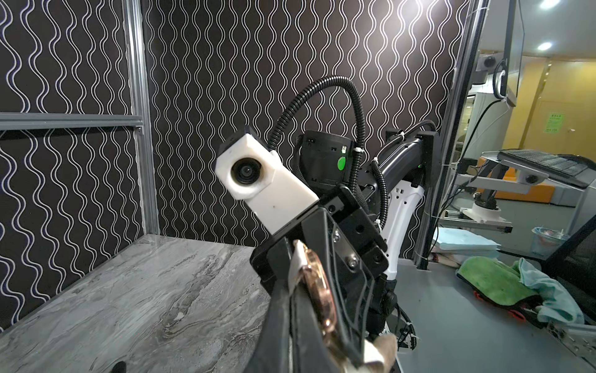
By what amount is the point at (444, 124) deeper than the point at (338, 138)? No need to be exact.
430 millimeters
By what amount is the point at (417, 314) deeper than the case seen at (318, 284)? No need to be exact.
473 millimeters
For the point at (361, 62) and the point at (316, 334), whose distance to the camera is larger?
the point at (361, 62)
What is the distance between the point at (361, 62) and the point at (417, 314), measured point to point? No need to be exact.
688 millimeters
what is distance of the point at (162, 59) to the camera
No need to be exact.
713 millimeters
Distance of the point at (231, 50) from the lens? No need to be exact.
675 millimeters
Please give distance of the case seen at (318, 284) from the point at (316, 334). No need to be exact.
17 millimeters
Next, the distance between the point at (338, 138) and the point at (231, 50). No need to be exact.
618 millimeters
